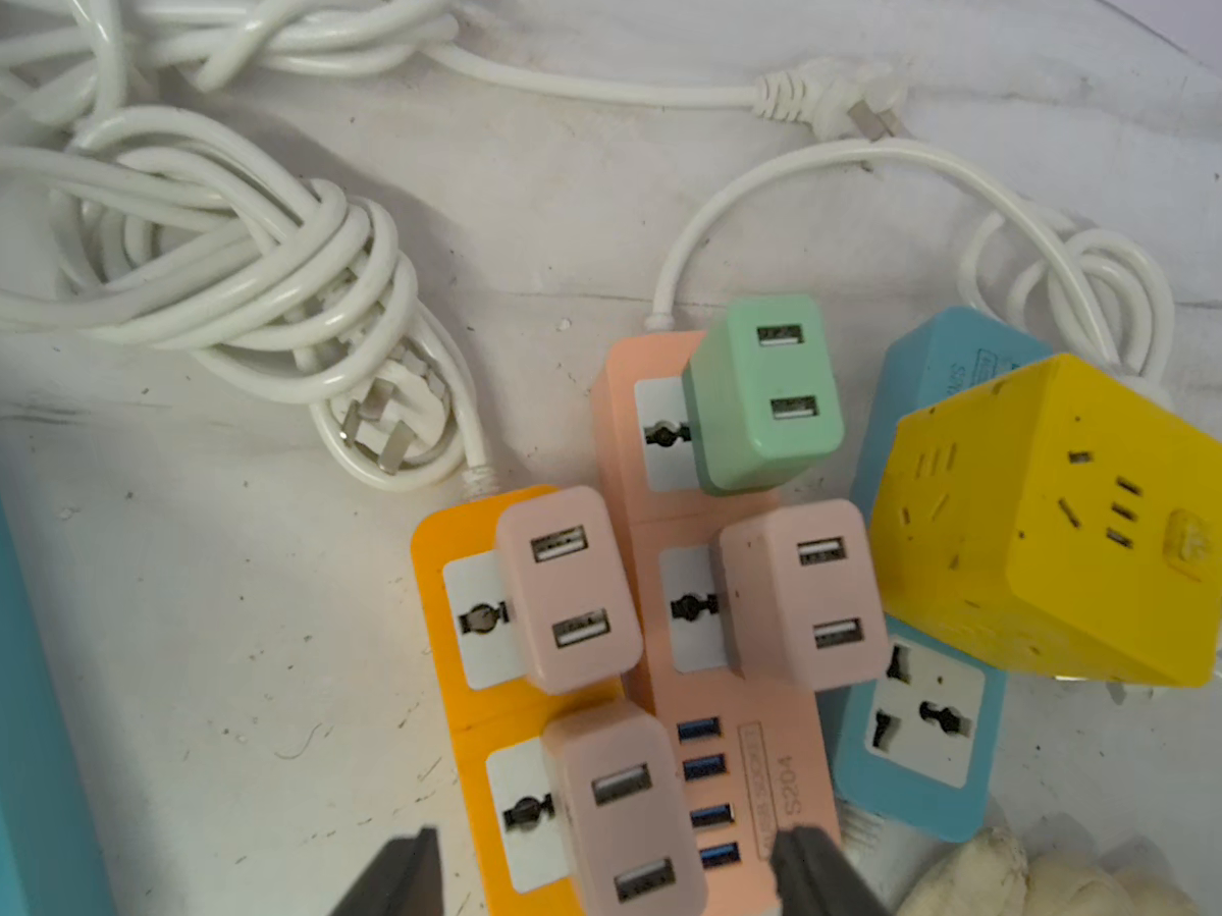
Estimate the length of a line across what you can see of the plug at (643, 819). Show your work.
Physical size ≈ 2.6 cm
Endpoints: (566, 839), (686, 809)
Size in the image = √((686 - 566)² + (839 - 809)²) = 124 px
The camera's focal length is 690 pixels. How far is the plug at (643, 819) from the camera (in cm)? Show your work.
Depth = focal length × physical size / size in the image = 690 × 2.6 / 124 = 14.5 cm
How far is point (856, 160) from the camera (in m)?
0.28
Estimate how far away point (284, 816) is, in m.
0.20
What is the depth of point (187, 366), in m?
0.22
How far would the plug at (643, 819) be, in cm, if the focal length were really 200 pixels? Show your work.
Depth = focal length × physical size / size in the image = 200 × 2.6 / 124 = 4.2 cm
